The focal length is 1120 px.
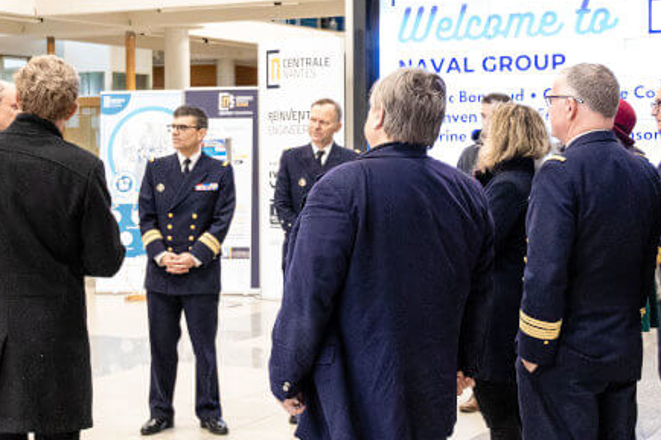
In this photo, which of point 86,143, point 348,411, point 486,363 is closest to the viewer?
point 348,411

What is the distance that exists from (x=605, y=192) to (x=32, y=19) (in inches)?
593

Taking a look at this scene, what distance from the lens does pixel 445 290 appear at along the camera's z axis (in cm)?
265

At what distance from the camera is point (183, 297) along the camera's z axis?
5.57 meters

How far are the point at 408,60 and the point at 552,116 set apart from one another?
3.91m

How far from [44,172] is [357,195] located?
0.98m

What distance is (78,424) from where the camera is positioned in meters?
3.12

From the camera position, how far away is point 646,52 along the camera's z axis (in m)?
6.55

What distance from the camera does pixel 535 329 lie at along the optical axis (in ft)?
9.95

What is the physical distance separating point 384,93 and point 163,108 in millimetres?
8859

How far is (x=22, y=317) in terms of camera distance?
3.06m

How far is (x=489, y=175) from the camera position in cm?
398

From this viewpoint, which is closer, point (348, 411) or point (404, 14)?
point (348, 411)

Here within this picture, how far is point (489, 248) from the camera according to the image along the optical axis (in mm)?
2867

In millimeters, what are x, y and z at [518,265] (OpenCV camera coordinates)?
(654, 158, 3895)

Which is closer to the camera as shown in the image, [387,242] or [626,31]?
[387,242]

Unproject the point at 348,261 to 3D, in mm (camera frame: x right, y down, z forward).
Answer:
(40, 93, 2553)

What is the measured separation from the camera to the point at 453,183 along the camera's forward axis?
2710mm

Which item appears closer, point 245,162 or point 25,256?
point 25,256

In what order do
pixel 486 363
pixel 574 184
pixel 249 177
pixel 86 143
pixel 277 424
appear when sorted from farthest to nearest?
pixel 86 143 > pixel 249 177 > pixel 277 424 > pixel 486 363 > pixel 574 184

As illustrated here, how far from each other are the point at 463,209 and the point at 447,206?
0.21 ft

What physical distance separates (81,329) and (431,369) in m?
1.09

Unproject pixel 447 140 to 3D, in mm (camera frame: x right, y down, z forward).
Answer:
(735, -500, 7041)
